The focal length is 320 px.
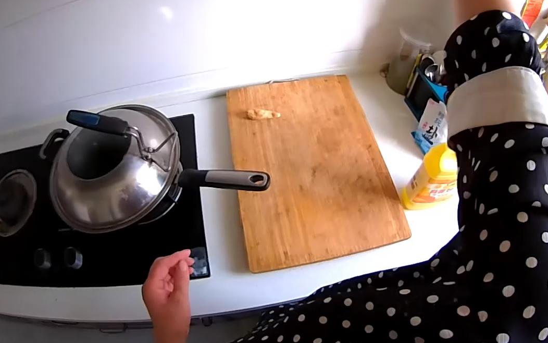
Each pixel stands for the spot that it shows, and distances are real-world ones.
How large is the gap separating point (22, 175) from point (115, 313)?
503 millimetres

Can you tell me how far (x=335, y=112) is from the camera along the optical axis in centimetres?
80.7

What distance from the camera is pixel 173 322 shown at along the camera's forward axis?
34.0 cm

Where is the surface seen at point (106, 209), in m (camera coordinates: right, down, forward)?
(-0.334, 0.084, 0.575)

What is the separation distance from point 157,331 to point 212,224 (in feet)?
1.201

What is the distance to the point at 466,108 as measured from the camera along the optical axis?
9.62 inches

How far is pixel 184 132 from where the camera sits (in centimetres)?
85.1

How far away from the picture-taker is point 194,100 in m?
0.866

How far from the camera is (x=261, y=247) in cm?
63.5

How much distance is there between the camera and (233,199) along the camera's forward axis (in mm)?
716

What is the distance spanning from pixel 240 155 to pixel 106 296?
45.4cm

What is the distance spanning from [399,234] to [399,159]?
19.6cm

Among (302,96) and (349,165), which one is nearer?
(349,165)

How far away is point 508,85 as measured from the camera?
0.652ft

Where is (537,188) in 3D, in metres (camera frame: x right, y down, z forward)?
(0.188, 0.020, 0.172)

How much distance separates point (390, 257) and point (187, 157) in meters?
0.544

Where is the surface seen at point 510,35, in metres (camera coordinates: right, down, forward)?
(0.191, -0.102, 0.187)

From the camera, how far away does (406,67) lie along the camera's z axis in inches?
33.42

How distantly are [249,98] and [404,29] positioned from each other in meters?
0.463
